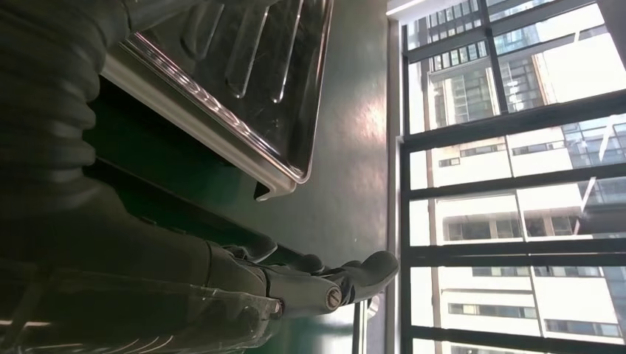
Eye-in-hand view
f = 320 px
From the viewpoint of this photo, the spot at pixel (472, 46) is 368.2 centimeters away.
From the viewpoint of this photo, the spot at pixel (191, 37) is 22.4 centimeters away.
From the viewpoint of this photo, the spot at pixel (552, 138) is 294.5 centimeters away.
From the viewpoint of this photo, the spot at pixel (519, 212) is 285.8 centimeters away.
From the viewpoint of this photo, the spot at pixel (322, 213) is 50.2 centimeters away.
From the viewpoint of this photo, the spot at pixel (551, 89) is 305.3 centimeters away.
